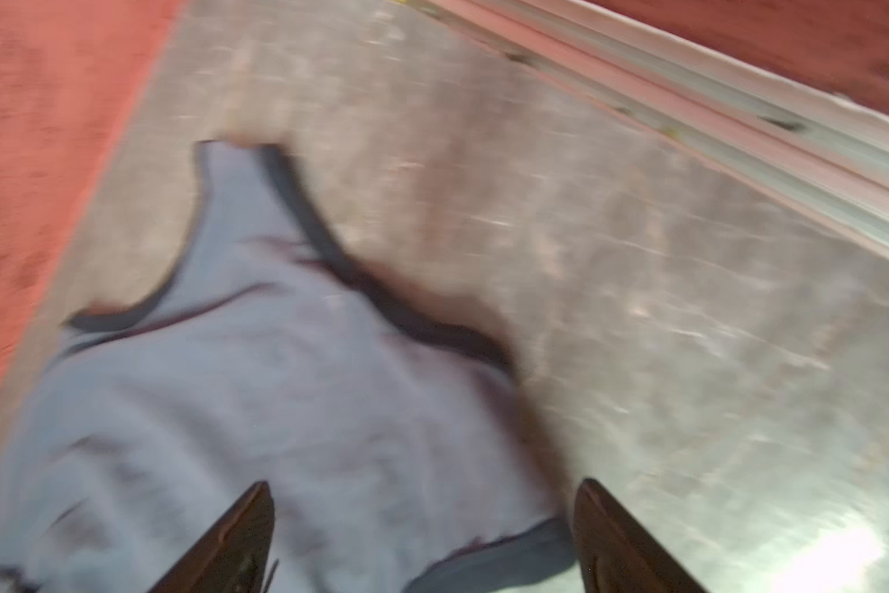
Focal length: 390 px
Question: How far forward along the tool axis does the grey-blue cloth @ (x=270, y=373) sit relative to the gripper's fingertips?
Answer: That'd be 15 cm.

Question: The grey-blue cloth is on the left or the right of the end effector?
Answer: Left, as far as I can tell.

